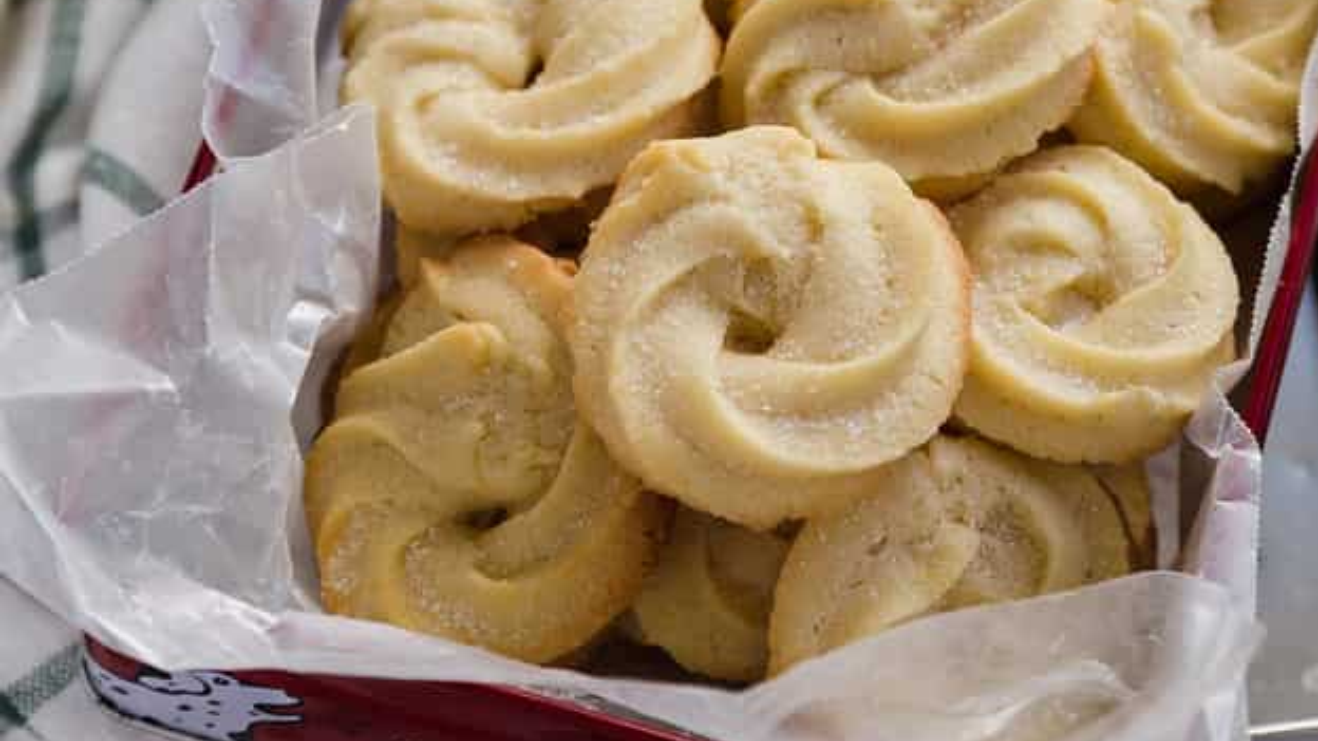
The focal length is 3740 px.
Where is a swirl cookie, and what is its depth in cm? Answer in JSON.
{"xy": [478, 469], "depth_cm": 51.3}
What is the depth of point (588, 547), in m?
0.508
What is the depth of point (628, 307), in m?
0.503
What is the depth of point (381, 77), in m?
0.540
